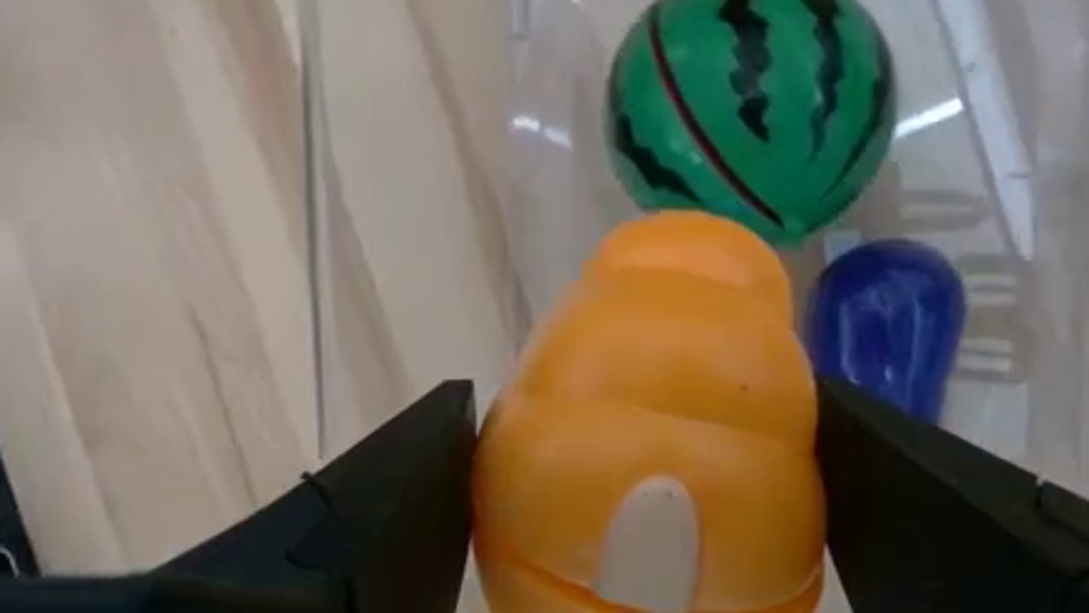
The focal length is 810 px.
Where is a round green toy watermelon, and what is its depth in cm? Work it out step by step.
Position in the image: (750, 73)
Edges: (616, 62), (892, 132)
Size in the image = √((892 - 616)² + (132 - 62)²) = 285 px
Actual size ≈ 5.7 cm
Distance = focal length × actual size / size in the image = 810 × 5.7 / 285 = 16.2 cm
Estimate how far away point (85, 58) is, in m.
0.277
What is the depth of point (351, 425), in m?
0.257
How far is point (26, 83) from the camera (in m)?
0.286
